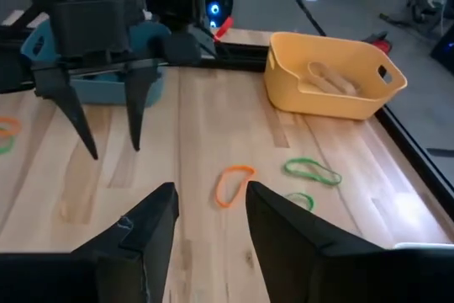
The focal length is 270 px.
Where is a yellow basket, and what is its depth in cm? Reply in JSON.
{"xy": [355, 58], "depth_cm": 50.0}
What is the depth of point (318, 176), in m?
0.373
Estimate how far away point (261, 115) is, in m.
0.450
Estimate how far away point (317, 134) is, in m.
0.432
